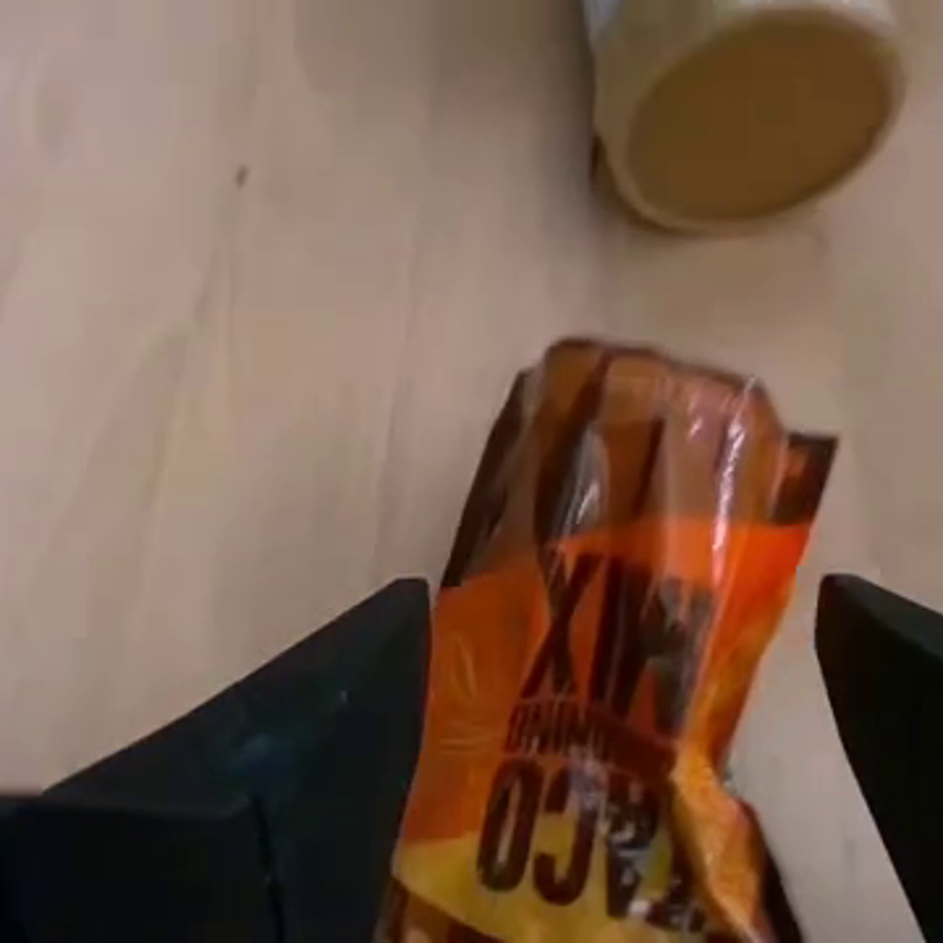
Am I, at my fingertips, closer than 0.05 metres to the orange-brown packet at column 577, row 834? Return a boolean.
true
